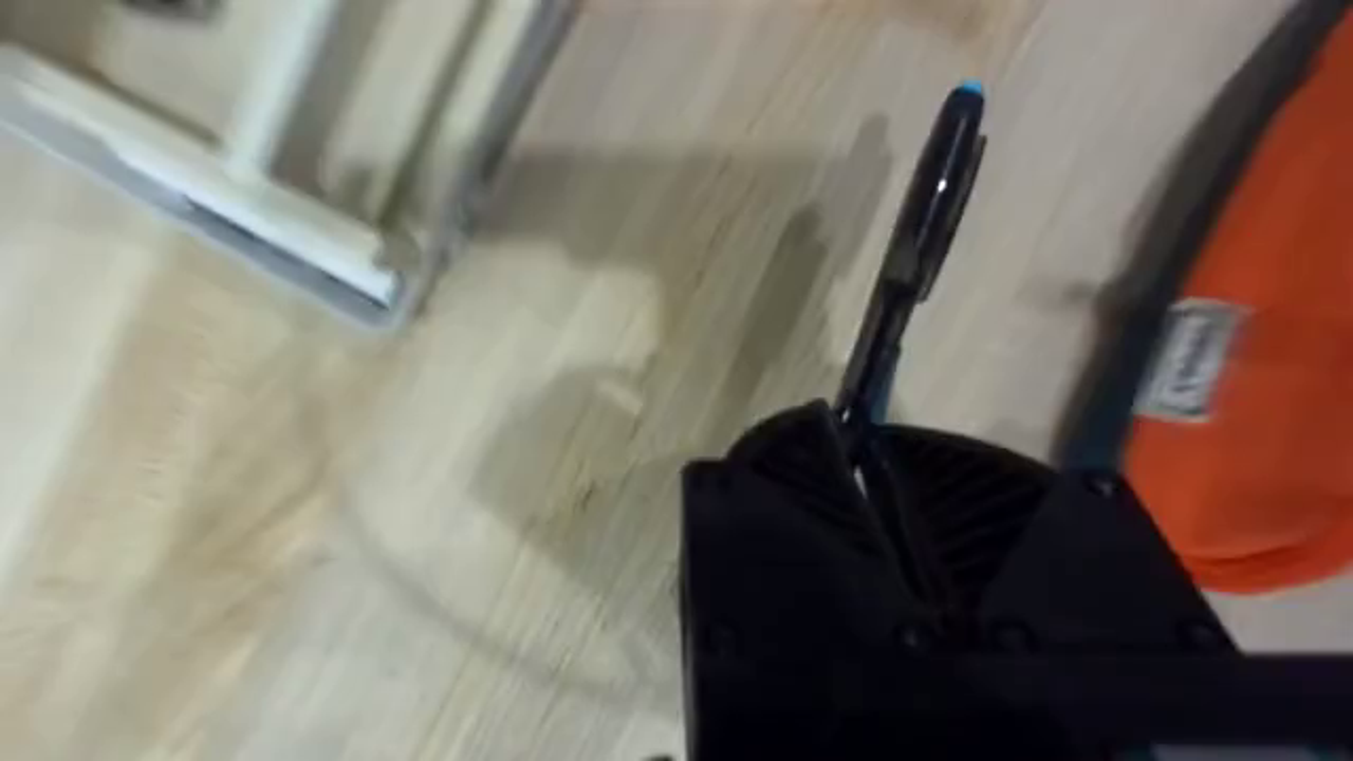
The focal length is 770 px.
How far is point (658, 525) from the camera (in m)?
0.286
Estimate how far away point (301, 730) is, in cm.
29.3
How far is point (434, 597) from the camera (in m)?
0.287
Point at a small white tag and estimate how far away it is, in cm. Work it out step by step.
Pixel: (1206, 320)
Edges: (1170, 420), (1212, 300)
Span in pixels = √((1212 - 1170)² + (420 - 300)²) = 127 px
Physical span ≈ 3.9 cm
Distance from the camera = focal length × physical span / span in pixels = 770 × 3.9 / 127 = 23.6 cm
